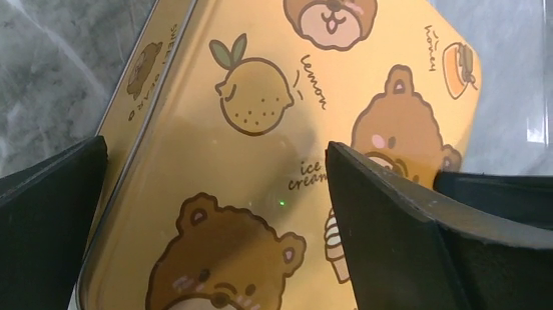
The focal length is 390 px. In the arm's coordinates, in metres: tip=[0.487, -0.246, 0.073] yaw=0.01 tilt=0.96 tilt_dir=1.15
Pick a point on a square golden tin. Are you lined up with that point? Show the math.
Square golden tin: pixel (287, 42)
Where the gripper would land if lowered vertically: (215, 149)
Gap right in the picture ≈ 0.024 m
Gap up in the picture ≈ 0.041 m
Picture right, in the arm's axes = (cos(yaw), sin(yaw)) = (cos(0.01), sin(0.01)) = (1.000, 0.010)
Picture up, in the arm's axes = (-sin(yaw), cos(yaw)) = (-0.010, 1.000)
Move = gap right · picture right + gap up · picture up = 0.024 · (1.000, 0.010) + 0.041 · (-0.010, 1.000) = (0.024, 0.041) m
Target = tip + move = (0.487, -0.246) + (0.024, 0.041) = (0.511, -0.205) m
Length of the move = √(0.024² + 0.041²) = 0.048 m
Lined up (within 0.02 m)? 0.048 ≥ 0.02, so no
